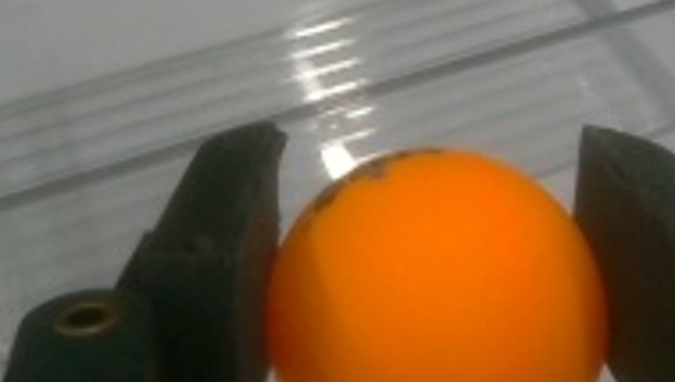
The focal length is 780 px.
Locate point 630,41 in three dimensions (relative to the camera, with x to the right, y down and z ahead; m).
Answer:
(0.079, -0.040, 0.205)

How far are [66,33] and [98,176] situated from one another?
0.11 meters

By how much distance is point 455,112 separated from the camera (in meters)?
0.21

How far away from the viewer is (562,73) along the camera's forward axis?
8.15 inches

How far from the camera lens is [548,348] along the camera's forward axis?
6.9 centimetres

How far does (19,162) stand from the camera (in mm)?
257

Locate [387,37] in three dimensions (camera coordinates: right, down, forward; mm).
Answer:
(19, -58, 288)

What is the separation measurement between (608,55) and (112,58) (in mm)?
171

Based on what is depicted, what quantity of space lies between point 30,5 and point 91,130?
46mm

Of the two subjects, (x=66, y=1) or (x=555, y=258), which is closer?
(x=555, y=258)

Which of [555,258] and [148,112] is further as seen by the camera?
[148,112]

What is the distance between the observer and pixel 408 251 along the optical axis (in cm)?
6.8

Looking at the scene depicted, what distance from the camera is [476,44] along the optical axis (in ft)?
0.94

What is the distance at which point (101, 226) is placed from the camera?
19.0cm

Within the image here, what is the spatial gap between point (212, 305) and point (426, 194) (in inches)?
0.85

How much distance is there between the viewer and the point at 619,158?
0.08 m

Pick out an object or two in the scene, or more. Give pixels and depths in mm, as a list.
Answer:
- orange ball (433, 323): 66 mm
- bin (298, 41): 286 mm

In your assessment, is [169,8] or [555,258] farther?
[169,8]
